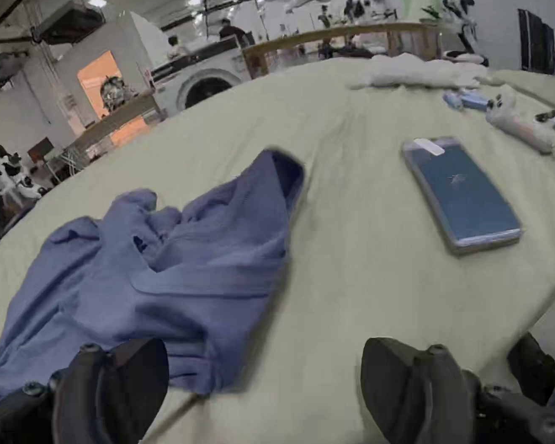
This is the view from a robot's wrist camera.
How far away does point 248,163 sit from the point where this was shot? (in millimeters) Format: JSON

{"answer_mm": 324}

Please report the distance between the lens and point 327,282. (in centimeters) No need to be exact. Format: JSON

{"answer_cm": 17}

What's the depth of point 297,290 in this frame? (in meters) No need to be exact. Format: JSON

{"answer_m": 0.17}

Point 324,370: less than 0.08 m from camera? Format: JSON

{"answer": false}

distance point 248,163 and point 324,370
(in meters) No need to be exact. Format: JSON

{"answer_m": 0.27}

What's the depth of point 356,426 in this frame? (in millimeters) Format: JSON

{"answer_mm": 95}

